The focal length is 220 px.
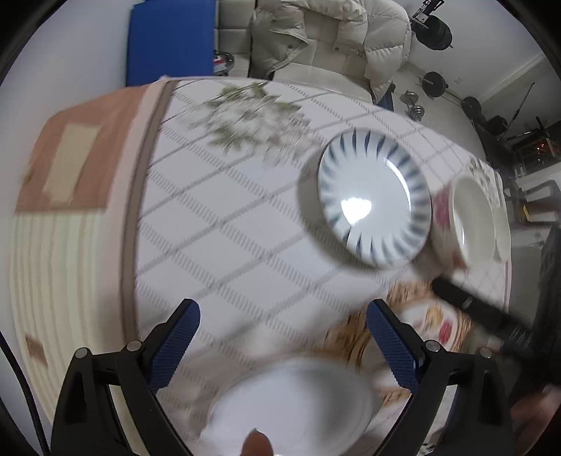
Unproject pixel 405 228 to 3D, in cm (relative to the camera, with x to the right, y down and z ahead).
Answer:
(17.2, -1.3, 26.5)

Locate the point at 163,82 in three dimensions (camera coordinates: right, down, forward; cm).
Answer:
(-18.8, -24.9, 23.6)

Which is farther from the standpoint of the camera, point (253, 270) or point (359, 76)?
point (359, 76)

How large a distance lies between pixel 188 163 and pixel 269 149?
0.10 m

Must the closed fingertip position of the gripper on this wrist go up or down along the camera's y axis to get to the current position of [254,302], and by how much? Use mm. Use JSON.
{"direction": "down", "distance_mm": 34}

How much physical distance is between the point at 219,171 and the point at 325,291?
18.5cm

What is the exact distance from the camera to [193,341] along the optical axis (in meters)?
0.21

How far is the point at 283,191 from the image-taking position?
0.24 metres

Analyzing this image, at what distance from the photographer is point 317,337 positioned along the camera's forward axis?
0.23 metres

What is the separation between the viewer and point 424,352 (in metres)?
0.06

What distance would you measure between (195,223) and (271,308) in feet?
0.41

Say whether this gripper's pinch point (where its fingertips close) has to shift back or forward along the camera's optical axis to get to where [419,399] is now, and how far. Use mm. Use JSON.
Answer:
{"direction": "back", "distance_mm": 91}

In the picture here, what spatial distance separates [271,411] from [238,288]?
170 millimetres

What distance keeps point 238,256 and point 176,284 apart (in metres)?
0.08

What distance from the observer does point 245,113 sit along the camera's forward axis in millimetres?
249

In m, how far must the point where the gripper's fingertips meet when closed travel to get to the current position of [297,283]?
0.10

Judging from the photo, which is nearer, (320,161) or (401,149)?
(320,161)

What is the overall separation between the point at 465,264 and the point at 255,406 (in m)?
0.32

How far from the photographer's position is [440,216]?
228 mm

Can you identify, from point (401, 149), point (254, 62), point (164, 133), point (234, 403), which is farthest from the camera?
point (254, 62)

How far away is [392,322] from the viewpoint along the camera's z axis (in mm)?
83

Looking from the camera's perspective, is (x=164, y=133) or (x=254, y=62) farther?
(x=254, y=62)

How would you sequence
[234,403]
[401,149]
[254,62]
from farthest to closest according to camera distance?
[254,62]
[401,149]
[234,403]

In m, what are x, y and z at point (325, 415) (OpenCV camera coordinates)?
(0.059, 0.236, 0.211)

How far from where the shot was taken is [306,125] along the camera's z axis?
260 mm

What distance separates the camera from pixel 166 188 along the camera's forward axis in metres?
0.22

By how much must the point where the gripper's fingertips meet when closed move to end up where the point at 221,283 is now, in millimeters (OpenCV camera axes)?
(-64, 13, 89)
